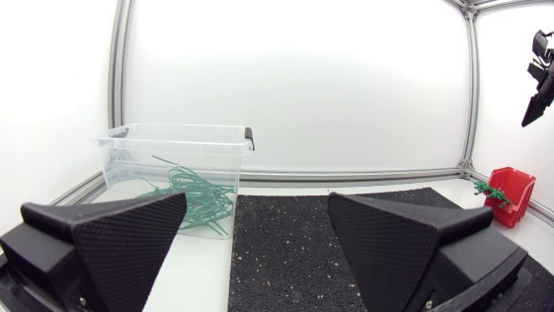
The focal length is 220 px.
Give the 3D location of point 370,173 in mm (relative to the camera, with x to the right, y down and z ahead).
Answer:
(298, 58, 666)

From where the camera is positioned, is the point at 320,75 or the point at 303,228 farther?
the point at 320,75

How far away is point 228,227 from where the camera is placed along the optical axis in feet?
1.200

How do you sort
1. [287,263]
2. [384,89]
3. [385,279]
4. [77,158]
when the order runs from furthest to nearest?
[384,89] → [77,158] → [287,263] → [385,279]

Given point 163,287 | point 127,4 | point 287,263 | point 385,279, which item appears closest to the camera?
point 385,279

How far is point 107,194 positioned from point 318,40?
0.688 metres

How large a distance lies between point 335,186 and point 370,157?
0.164m

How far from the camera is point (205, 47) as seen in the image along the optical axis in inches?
20.94

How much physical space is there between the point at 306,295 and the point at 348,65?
23.17 inches

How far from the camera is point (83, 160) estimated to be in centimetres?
39.3

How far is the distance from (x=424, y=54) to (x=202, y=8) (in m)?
0.751

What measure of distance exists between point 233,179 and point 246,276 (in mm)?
144

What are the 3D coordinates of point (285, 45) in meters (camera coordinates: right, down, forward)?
(0.029, -0.299, 0.560)

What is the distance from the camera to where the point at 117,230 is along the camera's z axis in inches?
2.03

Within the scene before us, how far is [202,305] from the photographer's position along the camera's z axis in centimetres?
21.7

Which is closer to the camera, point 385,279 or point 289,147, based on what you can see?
point 385,279

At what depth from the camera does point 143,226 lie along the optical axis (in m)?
0.066

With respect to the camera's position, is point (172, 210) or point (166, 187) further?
point (166, 187)

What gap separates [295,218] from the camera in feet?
1.427

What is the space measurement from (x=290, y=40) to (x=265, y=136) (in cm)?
27.9

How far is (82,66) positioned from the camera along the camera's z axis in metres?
0.343

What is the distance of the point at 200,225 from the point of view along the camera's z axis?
1.163 feet

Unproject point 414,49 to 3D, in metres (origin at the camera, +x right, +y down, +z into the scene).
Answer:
(0.488, -0.352, 0.608)
